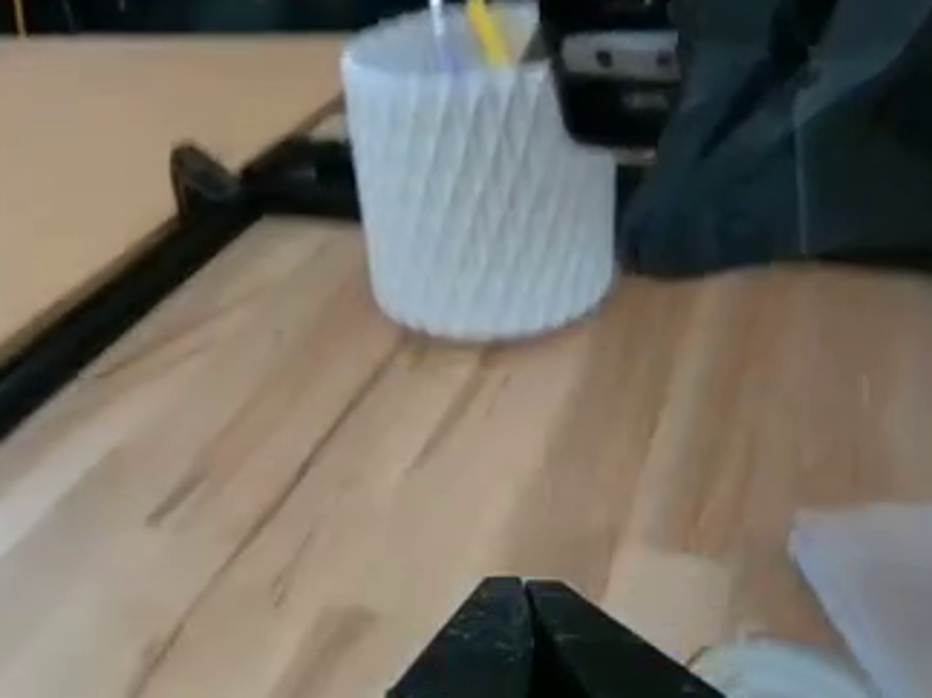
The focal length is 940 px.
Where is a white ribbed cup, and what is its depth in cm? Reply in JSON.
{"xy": [480, 188], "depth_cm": 38.1}
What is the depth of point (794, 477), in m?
0.34
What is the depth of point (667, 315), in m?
0.44
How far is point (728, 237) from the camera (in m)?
0.18
